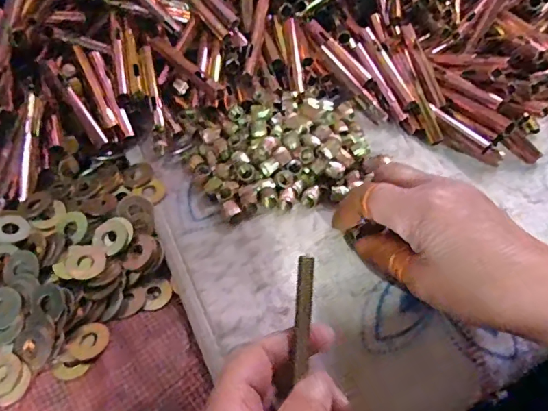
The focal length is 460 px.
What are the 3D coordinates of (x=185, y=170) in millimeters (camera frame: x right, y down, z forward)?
(-68, -27, 349)

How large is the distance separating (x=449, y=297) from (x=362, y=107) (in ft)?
0.621

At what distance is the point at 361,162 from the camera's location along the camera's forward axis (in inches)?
13.74

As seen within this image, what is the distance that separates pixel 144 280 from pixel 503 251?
0.211 m

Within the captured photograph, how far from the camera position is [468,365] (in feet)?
0.943

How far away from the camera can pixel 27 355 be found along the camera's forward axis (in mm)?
265

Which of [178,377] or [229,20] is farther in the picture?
[229,20]

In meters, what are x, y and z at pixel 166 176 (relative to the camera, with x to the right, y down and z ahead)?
(-0.081, -0.022, 0.343)

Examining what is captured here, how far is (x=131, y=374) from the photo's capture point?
0.260m

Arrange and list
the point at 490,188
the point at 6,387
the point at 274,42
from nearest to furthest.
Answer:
the point at 6,387, the point at 490,188, the point at 274,42

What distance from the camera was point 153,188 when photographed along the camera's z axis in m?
0.332

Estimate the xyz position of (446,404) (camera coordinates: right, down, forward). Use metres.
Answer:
(0.103, 0.119, 0.282)

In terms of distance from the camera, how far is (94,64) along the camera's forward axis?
370mm

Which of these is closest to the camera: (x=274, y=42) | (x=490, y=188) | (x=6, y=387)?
(x=6, y=387)

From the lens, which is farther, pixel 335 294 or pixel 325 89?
pixel 325 89

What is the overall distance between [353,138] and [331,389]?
204 mm

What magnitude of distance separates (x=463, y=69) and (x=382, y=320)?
0.238 m

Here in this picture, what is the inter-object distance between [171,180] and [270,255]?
3.81 inches

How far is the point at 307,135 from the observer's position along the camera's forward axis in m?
0.348

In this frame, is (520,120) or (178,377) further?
(520,120)

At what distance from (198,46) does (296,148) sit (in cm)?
14.1

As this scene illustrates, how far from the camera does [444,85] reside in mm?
399

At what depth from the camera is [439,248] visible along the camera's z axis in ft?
0.815
